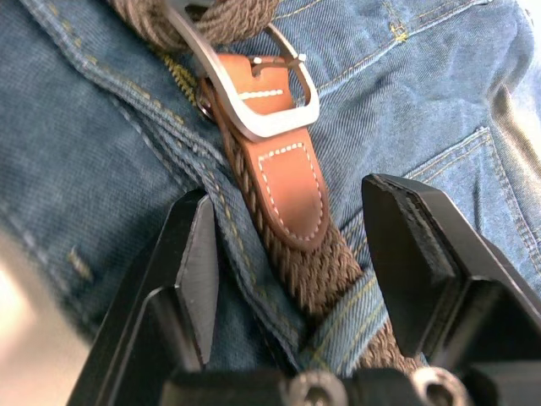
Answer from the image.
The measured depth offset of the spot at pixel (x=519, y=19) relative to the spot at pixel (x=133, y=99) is 5 in.
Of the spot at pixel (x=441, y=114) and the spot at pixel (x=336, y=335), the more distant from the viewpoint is the spot at pixel (x=441, y=114).
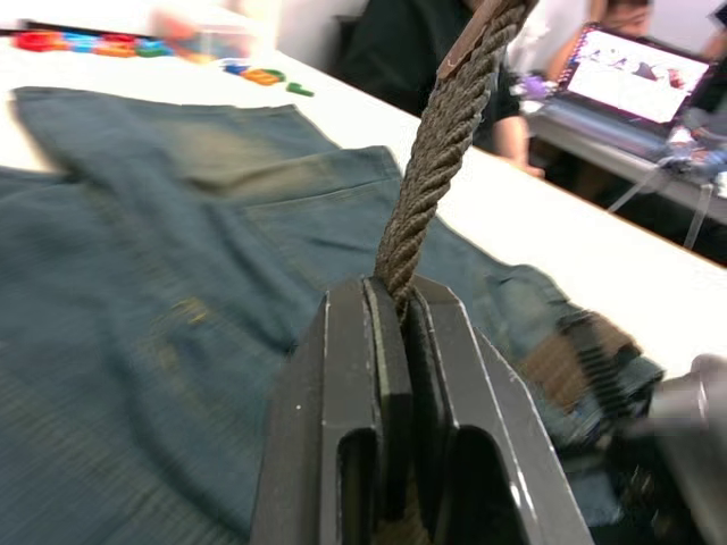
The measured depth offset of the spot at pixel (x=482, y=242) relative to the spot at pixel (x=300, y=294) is 6 in.
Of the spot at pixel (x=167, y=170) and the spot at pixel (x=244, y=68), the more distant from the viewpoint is the spot at pixel (x=244, y=68).
